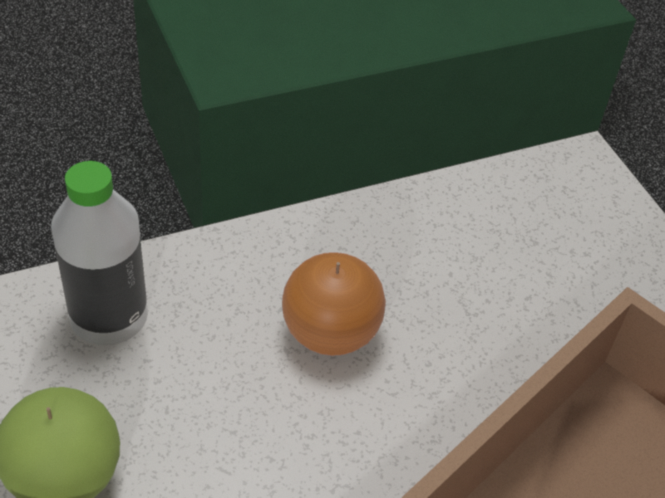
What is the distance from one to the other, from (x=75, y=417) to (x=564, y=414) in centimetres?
34.9

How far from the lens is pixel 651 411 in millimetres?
774

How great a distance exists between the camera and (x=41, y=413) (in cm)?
65.7

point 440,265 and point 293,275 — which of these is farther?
point 440,265

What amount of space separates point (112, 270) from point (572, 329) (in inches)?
14.09

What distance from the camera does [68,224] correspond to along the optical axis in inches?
27.72

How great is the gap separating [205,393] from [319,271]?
12.2 centimetres

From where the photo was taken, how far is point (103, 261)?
714 millimetres

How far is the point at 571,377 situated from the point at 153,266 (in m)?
0.335

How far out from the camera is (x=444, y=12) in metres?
1.862

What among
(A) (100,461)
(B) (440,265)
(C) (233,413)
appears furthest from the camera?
(B) (440,265)

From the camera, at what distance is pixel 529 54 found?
185.3 cm

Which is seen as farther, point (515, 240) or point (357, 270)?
point (515, 240)

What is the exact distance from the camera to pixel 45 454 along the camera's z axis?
25.36 inches

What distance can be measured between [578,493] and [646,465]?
0.058m

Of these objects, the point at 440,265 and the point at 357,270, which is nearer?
the point at 357,270

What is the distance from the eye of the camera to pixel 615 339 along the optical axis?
0.780 meters

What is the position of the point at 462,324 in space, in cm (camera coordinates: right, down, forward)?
(10.2, 5.9, 82.0)

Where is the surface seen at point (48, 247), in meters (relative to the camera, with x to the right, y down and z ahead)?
(-0.512, -0.002, 1.891)

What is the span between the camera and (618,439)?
2.480ft

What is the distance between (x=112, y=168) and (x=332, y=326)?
4.512 feet

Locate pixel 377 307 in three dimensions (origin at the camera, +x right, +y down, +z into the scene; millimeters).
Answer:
(33, 42, 758)

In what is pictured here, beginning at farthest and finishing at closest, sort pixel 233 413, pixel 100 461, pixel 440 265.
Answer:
1. pixel 440 265
2. pixel 233 413
3. pixel 100 461
